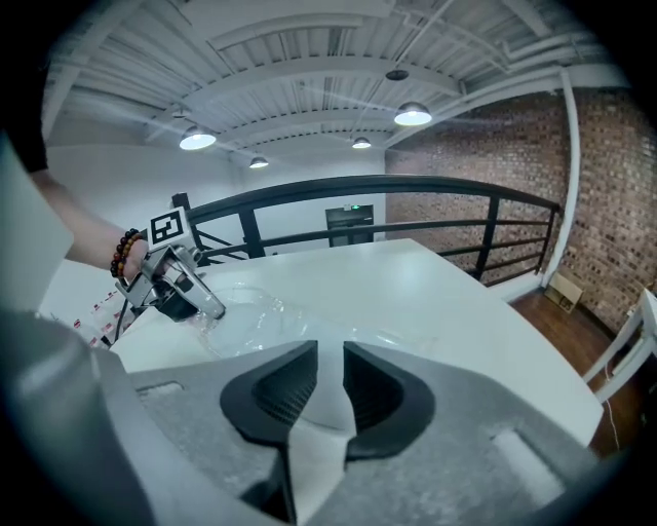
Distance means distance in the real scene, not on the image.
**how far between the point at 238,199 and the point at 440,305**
0.74 m

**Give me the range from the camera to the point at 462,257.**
2.57 m

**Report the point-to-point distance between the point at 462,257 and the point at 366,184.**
3.21 m

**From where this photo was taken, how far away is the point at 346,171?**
5.00 m

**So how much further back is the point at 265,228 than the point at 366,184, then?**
4.97 m

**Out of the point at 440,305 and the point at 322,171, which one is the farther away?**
the point at 322,171

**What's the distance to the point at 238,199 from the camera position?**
0.56 m

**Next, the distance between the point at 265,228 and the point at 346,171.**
3.63 m

